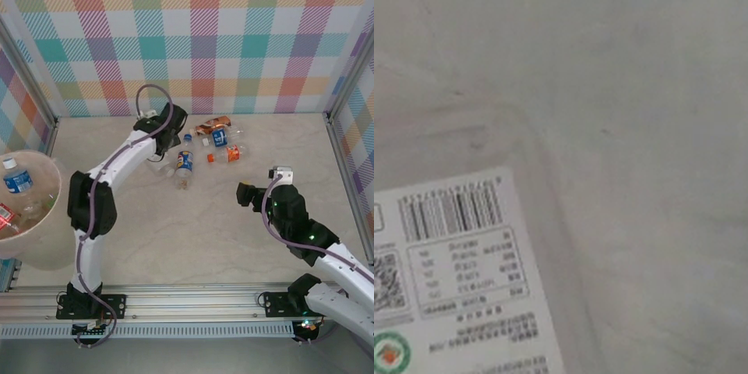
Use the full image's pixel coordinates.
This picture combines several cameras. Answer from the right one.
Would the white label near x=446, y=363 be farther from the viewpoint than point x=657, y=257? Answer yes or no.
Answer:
no
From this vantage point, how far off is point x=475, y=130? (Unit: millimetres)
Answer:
From the viewpoint of this photo, point x=475, y=130 is 219 millimeters away.
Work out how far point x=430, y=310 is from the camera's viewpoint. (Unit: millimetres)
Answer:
The z-distance from the camera to point x=430, y=310 is 196 millimeters.
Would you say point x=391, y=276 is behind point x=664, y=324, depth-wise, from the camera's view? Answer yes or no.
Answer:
no
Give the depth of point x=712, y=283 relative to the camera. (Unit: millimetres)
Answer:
The estimated depth of point x=712, y=283 from the camera is 273 millimeters.
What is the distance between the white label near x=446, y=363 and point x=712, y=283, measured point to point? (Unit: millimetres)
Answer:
The white label near x=446, y=363 and point x=712, y=283 are 119 millimeters apart.
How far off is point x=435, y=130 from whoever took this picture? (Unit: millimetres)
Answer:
Looking through the camera, point x=435, y=130 is about 216 millimeters away.
